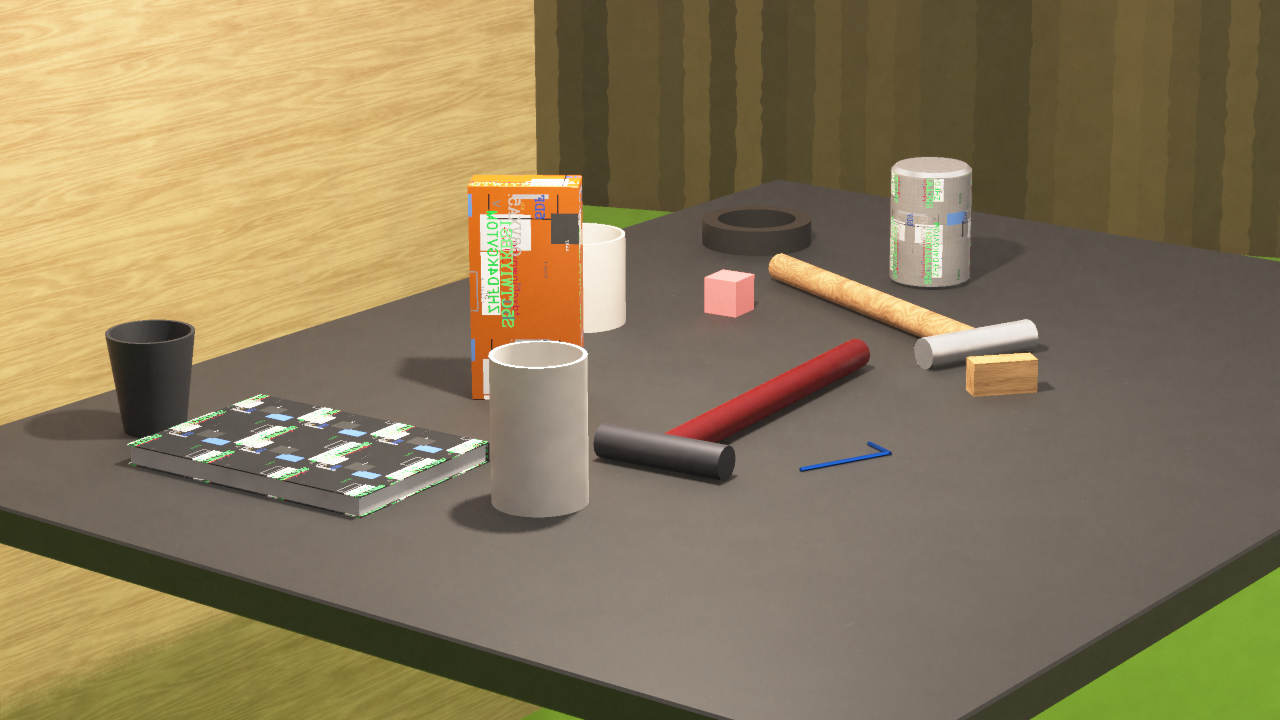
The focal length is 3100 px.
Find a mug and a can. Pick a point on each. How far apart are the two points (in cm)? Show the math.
Mug: pixel (539, 428), depth: about 222.5 cm
Can: pixel (930, 223), depth: about 282.1 cm
Offset across the image: about 37.9 cm
Depth offset = 282.1 - 222.5 = 59.6 cm
Total distance = sqrt(offset across the image^2 + depth offset^2) = sqrt(37.9^2 + 59.6^2) = 70.6 cm
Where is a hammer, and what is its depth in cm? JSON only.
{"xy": [726, 419], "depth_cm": 240.2}
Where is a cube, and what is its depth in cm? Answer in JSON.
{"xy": [729, 293], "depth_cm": 275.5}
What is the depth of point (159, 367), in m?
2.41
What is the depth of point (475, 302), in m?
2.50
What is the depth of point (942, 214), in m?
2.82
